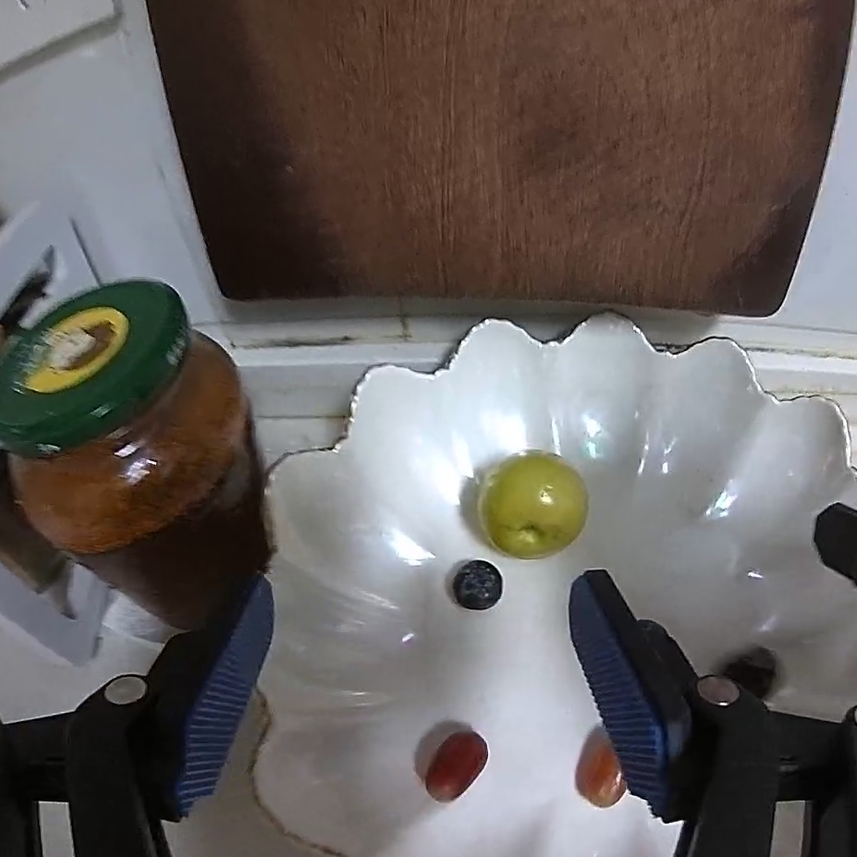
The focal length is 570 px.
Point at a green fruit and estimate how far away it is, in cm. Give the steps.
Position in the image: (532, 499)
Edges: (479, 518), (585, 491)
Span in the image = √((585 - 479)² + (518 - 491)²) = 109 px
Real span ≈ 4.6 cm
Depth = focal length · real span / span in the image = 570 · 4.6 / 109 = 24.1 cm
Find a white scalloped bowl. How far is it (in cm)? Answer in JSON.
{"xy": [712, 478], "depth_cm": 26.1}
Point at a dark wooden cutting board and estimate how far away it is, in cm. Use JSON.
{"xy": [460, 49], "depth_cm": 16.4}
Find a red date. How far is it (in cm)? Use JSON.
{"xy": [460, 758], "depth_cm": 18.4}
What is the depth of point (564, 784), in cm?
18.5
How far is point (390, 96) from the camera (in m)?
0.180
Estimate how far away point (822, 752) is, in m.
0.061
